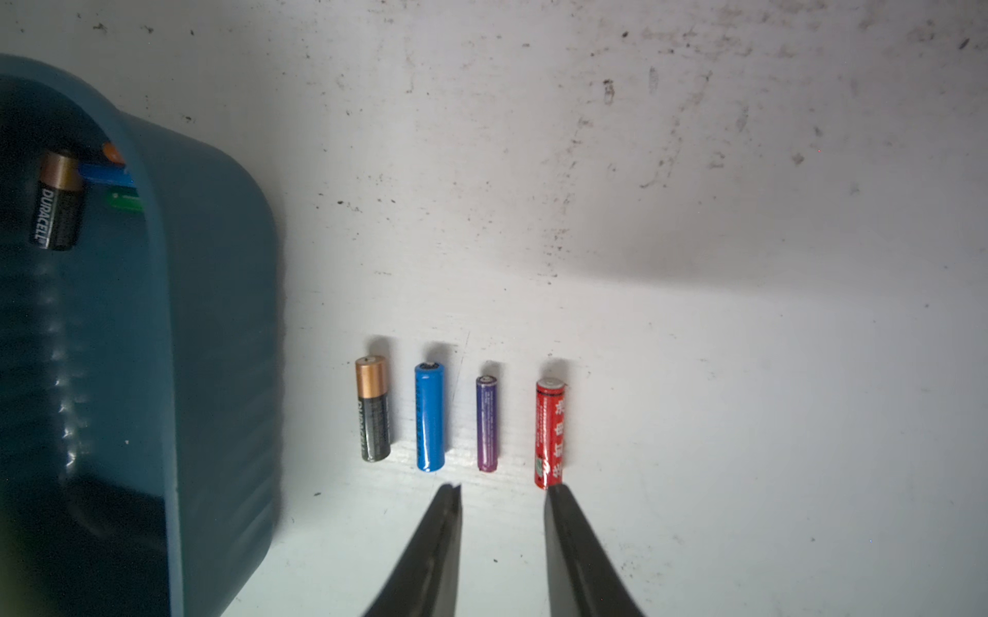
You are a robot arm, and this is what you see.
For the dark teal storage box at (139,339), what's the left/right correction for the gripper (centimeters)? left by 19.4 cm
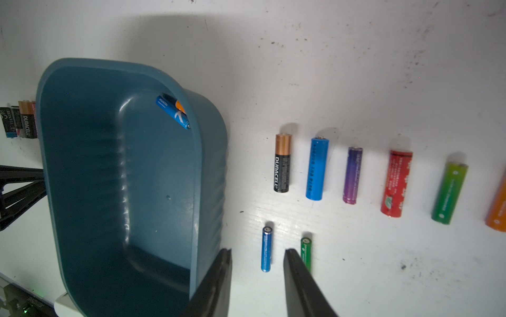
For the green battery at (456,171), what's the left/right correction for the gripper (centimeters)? right by 14.0 cm
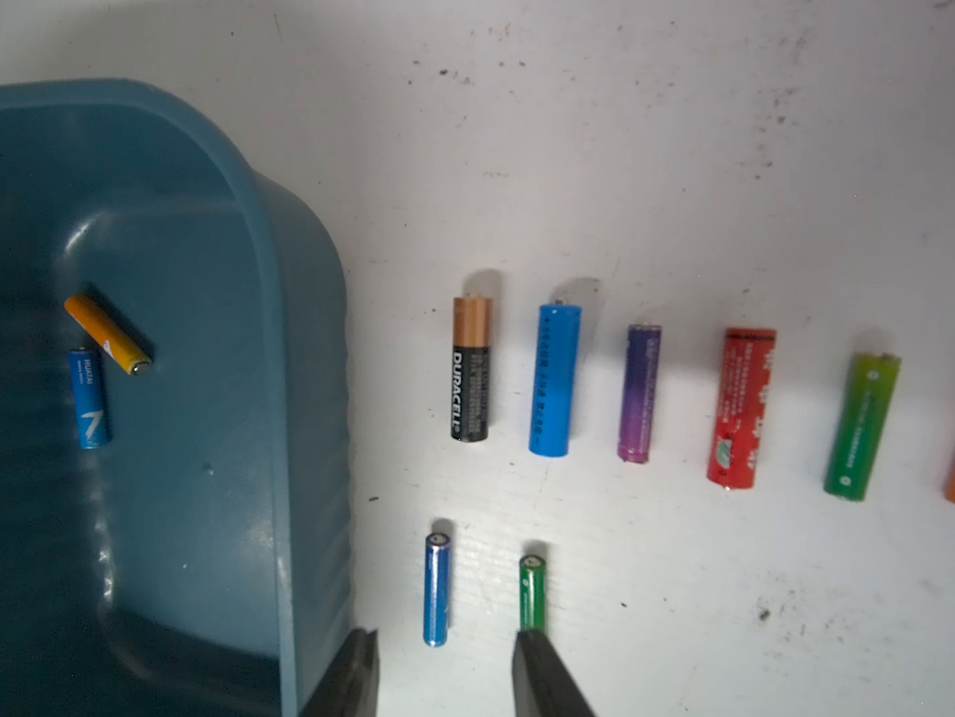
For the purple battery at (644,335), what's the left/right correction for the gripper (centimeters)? right by 6.7 cm
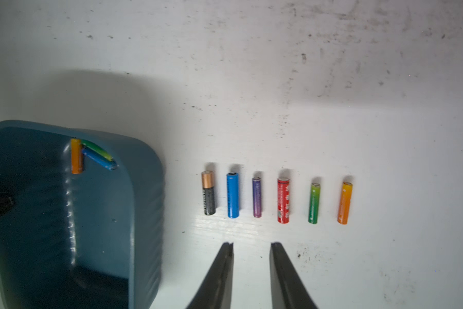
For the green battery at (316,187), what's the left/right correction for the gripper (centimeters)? right by 7.4 cm
